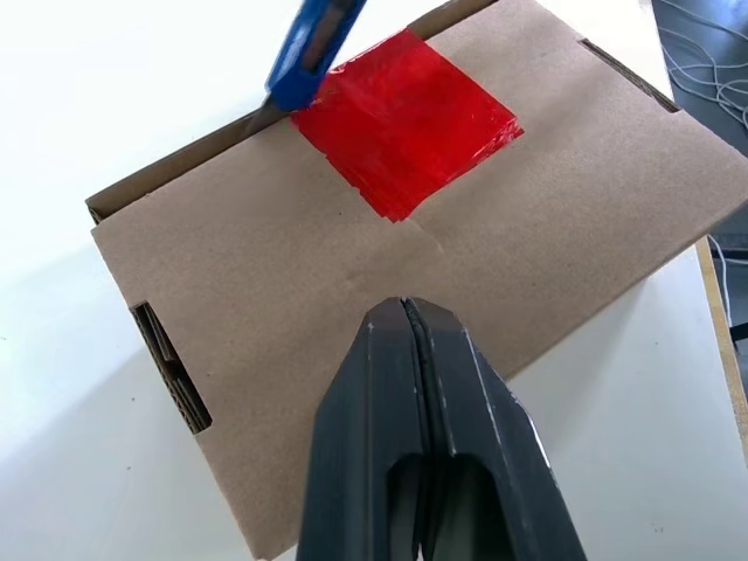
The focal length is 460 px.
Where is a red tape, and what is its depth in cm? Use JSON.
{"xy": [401, 122], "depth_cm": 13.1}
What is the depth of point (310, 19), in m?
0.120
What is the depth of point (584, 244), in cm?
10.9
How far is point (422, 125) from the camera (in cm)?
13.0
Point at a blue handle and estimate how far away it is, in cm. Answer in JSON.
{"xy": [323, 22], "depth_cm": 12.1}
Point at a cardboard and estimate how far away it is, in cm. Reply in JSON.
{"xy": [250, 263], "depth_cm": 11.4}
